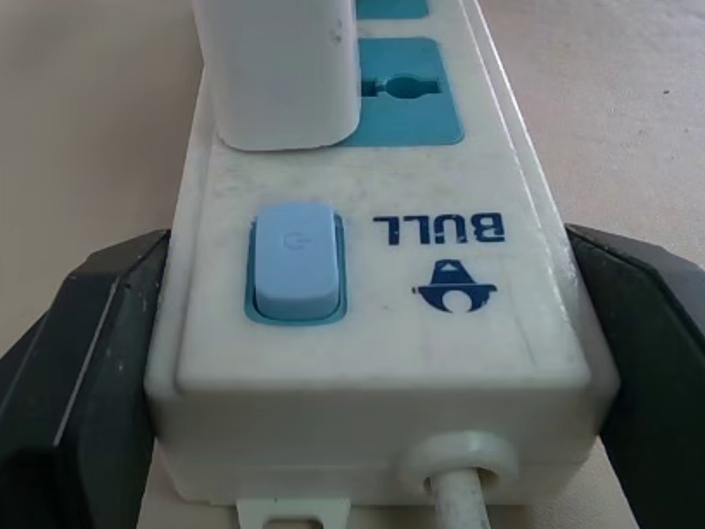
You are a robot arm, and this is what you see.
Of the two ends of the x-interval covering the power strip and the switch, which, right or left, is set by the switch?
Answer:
Left.
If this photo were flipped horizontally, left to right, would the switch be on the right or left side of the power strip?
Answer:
Right.
